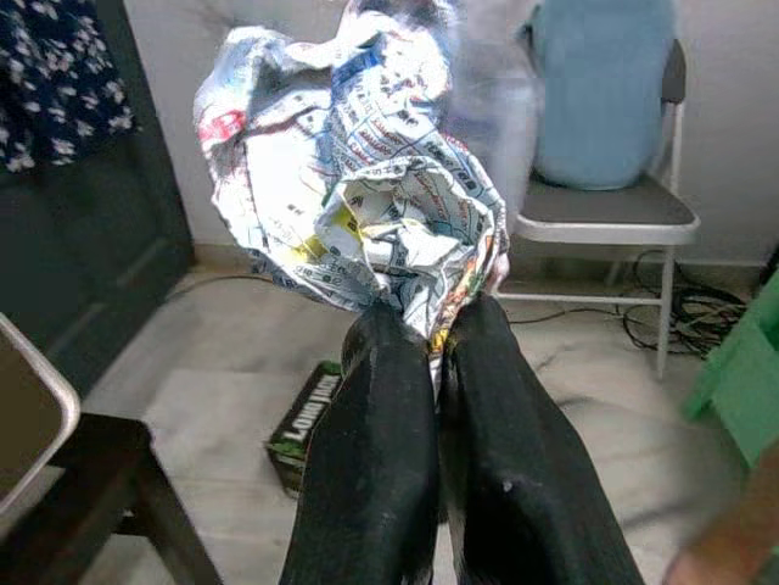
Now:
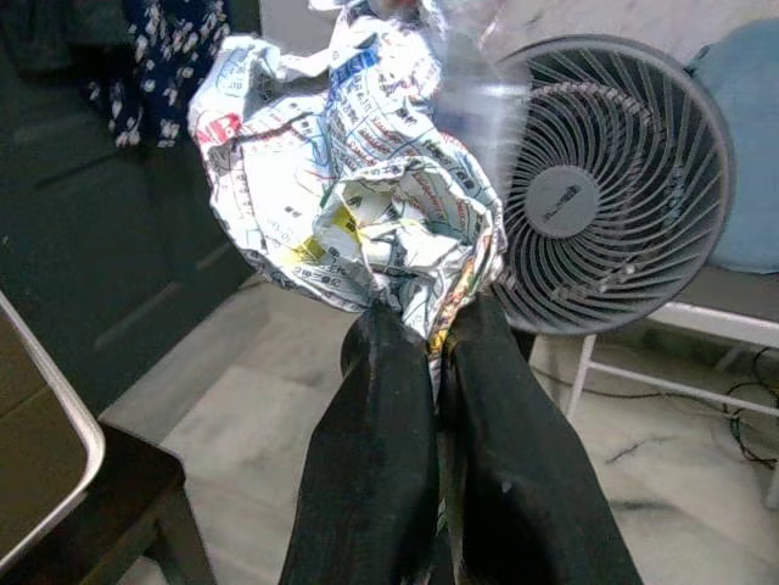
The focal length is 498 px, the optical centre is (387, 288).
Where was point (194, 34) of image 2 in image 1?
[68, 52]
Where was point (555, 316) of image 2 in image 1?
hidden
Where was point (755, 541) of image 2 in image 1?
[650, 407]
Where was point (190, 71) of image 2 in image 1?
[71, 90]
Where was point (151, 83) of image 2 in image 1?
[34, 105]
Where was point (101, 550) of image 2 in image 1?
[88, 502]
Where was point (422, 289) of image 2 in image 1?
moved
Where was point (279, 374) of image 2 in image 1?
[221, 368]
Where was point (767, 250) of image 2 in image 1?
[617, 169]
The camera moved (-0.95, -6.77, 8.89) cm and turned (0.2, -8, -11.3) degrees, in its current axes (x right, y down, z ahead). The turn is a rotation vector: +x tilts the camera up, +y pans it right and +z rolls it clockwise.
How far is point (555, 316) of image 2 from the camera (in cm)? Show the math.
Match in image 1: hidden, so can't triangulate
Depth by eye ≈ 45.6 cm
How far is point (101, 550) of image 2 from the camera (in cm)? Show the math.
Match in image 1: (88, 502)
Lens distortion: small
With the camera's turn undone = (88, 502) rotated by (-0.2, 8, 11.3) degrees = (143, 437)
Shift in y = 437 - 550 = -113 px
Pixels from centre = 437 - 288 = 149 px
Depth = (focal length × move down - pixels from centre × move ahead) / shift = (498 × (-6.77) - 149 × 8.89) / (-113) = (-3371.46 - 1324.61) / (-113) = -4696.07 / (-113) = 41.6 cm
